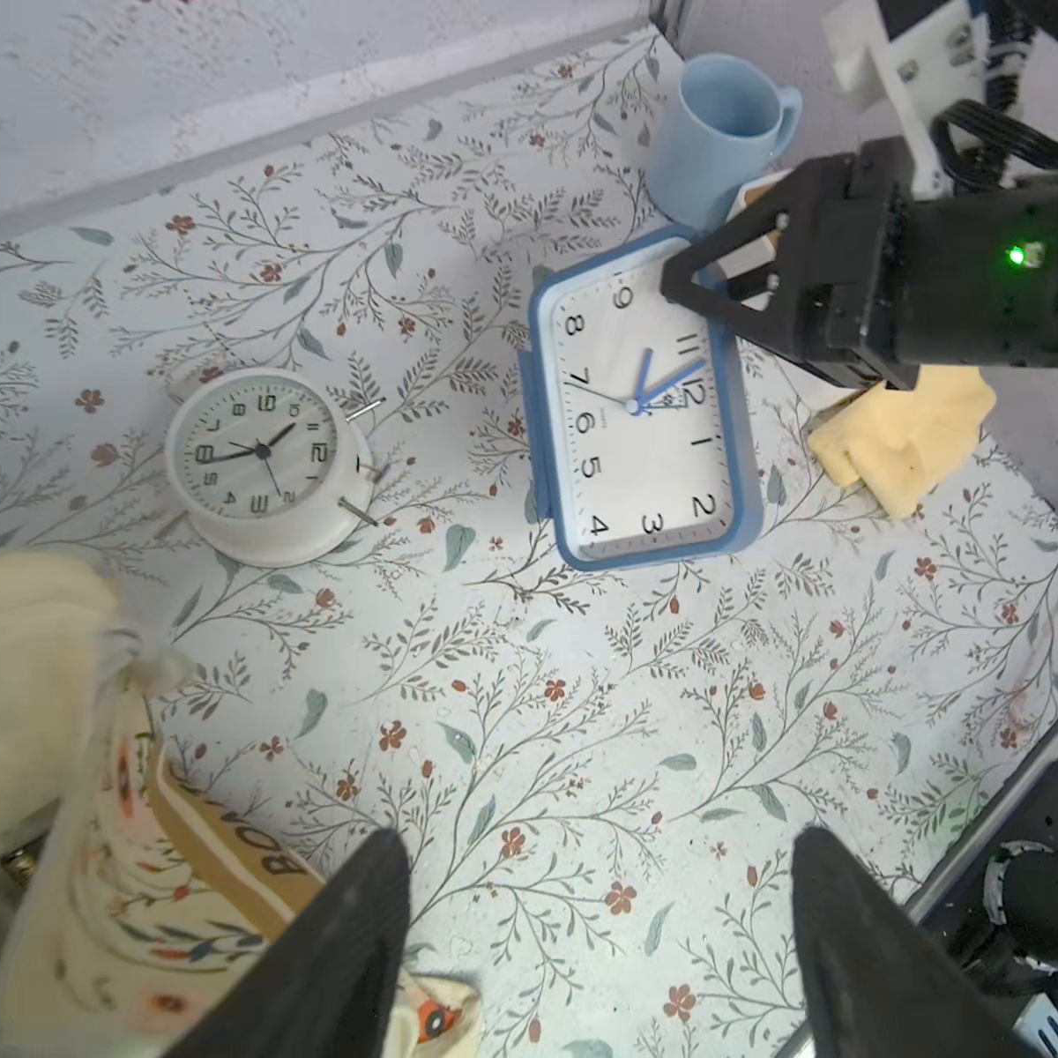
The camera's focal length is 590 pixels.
1. If the slab-shaped blue clock seen at (x=646, y=487) is pushed straight away from the white round clock seen at (x=271, y=468), which way does the slab-shaped blue clock seen at (x=646, y=487) slide in the image, right or left?
right
2. In Hebrew reading order, which of the slab-shaped blue clock seen at (x=646, y=487) or the white round clock seen at (x=271, y=468) would be read last?
the white round clock
